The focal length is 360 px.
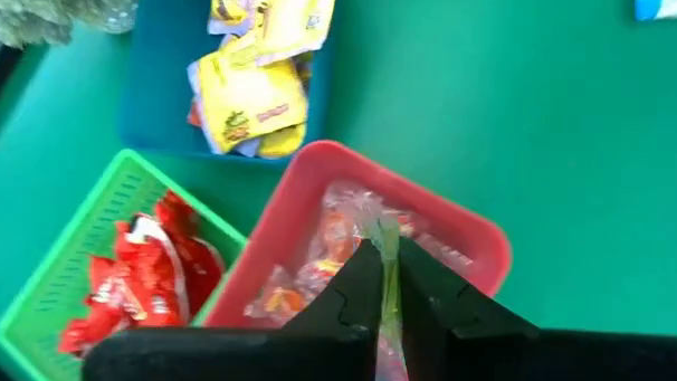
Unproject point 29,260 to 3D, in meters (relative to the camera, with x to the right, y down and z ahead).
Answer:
(-0.263, 0.060, 0.304)

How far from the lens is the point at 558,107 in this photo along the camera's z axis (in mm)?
250

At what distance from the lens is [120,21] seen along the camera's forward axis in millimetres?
276

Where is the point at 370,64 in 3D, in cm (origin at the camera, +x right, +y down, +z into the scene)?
(2.4, -9.6, 27.7)

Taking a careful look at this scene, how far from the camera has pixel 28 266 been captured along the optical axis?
303mm

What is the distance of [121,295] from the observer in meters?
0.202

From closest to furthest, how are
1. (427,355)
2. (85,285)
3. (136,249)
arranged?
(427,355) → (136,249) → (85,285)

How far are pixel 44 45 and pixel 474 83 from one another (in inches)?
14.94

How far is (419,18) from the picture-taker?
27.5cm

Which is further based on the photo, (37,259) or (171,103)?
(37,259)

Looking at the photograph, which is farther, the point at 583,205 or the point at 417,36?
the point at 417,36

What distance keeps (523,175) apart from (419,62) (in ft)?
0.365

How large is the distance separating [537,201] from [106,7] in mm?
319

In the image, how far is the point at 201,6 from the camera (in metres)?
0.289

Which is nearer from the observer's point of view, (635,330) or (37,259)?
(635,330)

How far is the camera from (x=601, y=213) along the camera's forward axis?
237 millimetres

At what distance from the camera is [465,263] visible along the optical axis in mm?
218

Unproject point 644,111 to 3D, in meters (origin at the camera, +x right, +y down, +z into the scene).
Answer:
(0.205, -0.053, 0.240)

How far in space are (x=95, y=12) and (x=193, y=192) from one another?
0.138 meters

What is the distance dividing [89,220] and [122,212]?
0.021m

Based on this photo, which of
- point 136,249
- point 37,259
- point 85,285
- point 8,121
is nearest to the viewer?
point 136,249

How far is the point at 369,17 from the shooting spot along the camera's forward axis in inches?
11.09

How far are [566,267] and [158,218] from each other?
271mm
